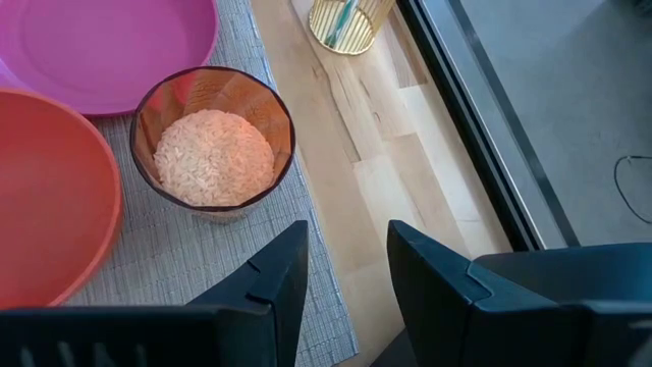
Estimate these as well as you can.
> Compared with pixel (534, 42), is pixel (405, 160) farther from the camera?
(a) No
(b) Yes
a
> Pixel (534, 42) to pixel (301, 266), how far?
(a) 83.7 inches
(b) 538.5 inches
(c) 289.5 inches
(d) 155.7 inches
a
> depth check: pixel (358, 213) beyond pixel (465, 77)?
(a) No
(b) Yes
a
